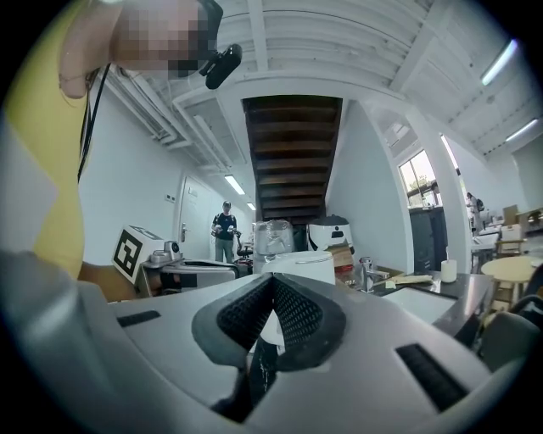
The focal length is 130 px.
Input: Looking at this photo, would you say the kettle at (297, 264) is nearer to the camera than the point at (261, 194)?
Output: Yep.
